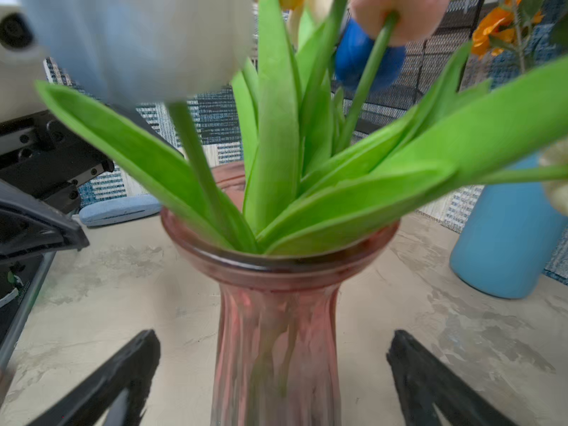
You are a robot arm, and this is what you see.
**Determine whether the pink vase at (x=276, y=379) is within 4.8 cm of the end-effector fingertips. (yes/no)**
yes

